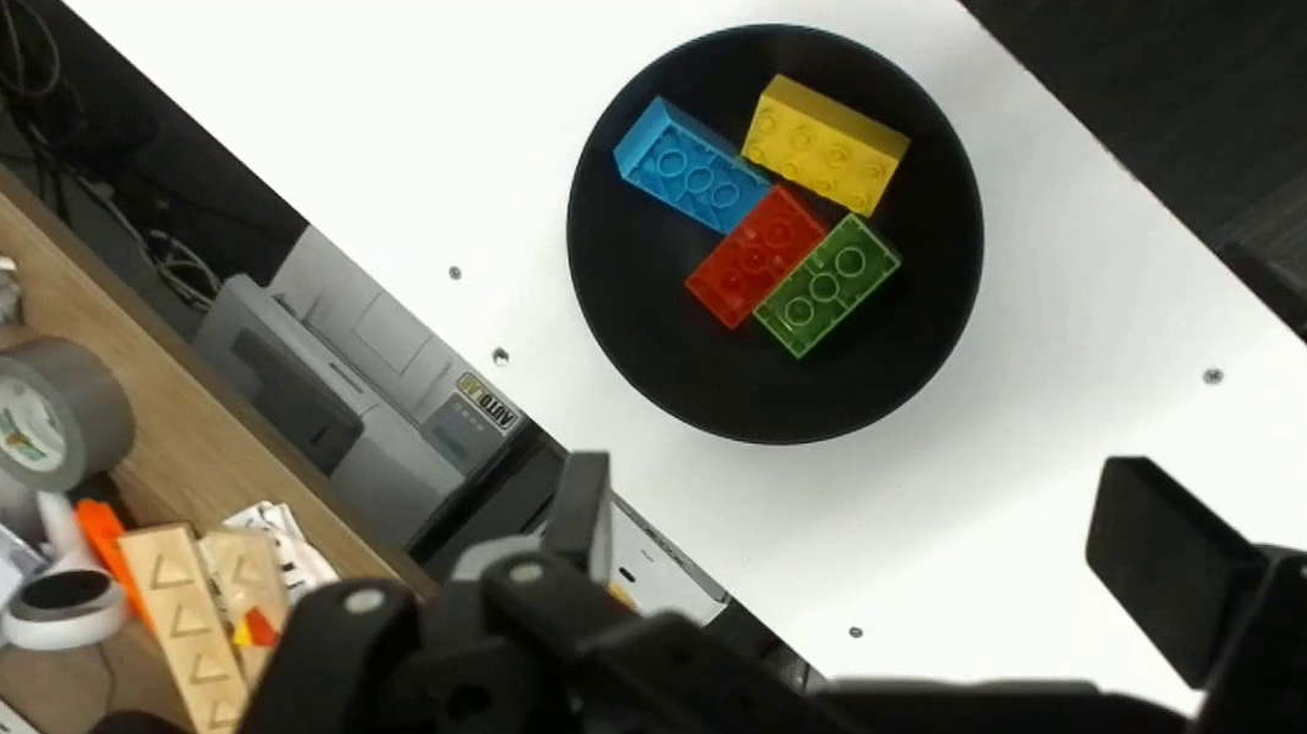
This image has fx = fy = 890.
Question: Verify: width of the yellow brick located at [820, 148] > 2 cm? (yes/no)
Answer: Yes.

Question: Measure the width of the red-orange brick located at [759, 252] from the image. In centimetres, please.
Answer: About 3.1 cm.

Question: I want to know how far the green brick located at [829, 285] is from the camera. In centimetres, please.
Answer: About 39.2 cm.

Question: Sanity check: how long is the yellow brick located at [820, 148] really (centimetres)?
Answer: About 6.1 cm.

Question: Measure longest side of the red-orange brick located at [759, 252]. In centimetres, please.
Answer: About 6.6 cm.

